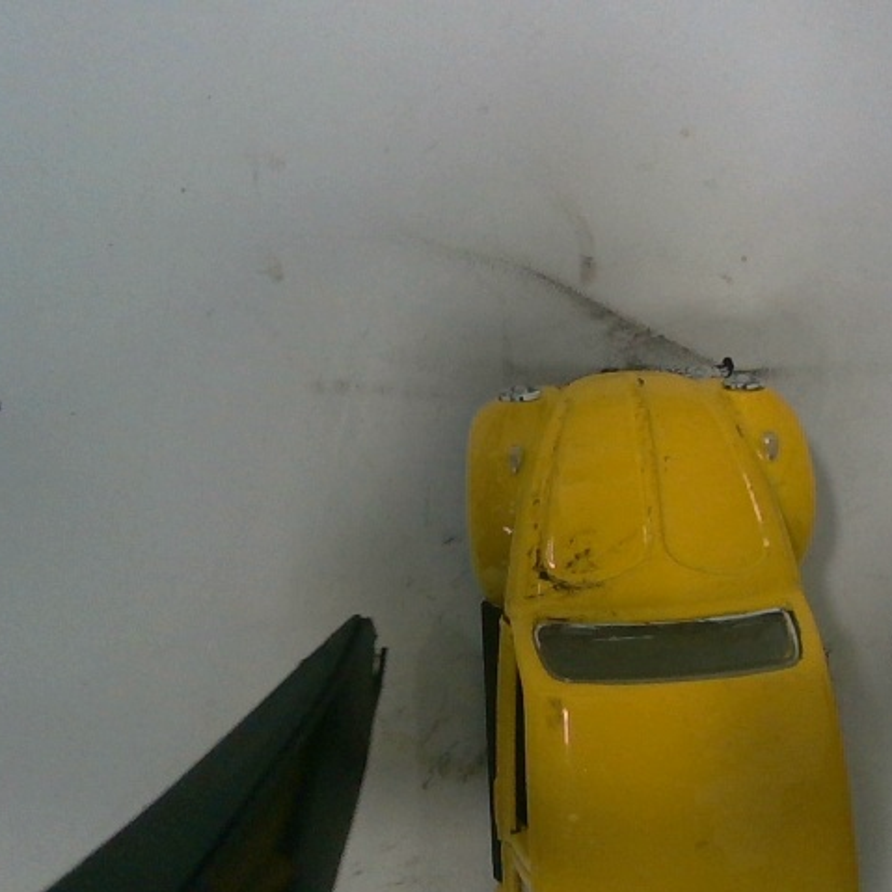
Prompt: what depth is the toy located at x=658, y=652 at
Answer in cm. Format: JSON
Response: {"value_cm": 8.2}

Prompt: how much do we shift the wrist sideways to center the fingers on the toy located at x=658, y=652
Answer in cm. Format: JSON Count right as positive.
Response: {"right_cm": 0.5}

